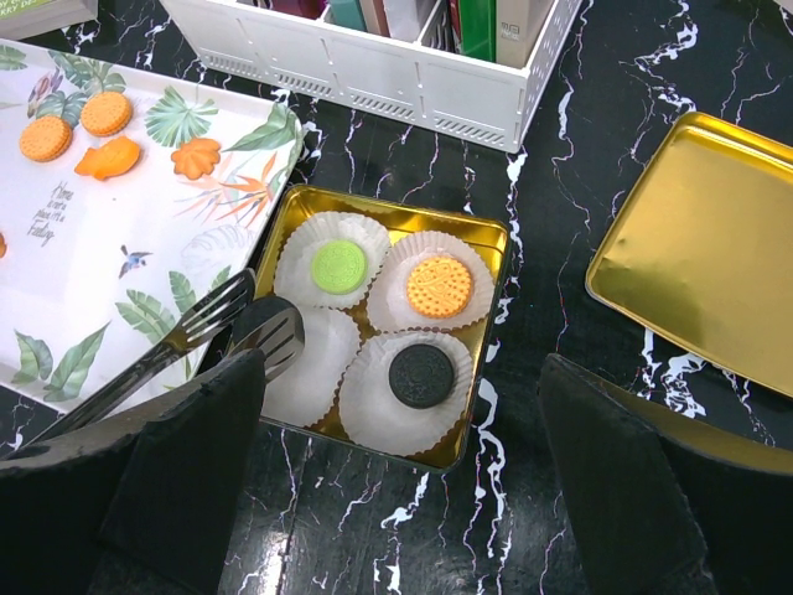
> Which half of the photo would a careless crop have to discard to lose the part of the gold tin located at (692, 260), left or right?
Right.
> Which direction of camera yaw, left or right, would bring the gold tin located at (692, 260) closer to the middle of the image?
Right.
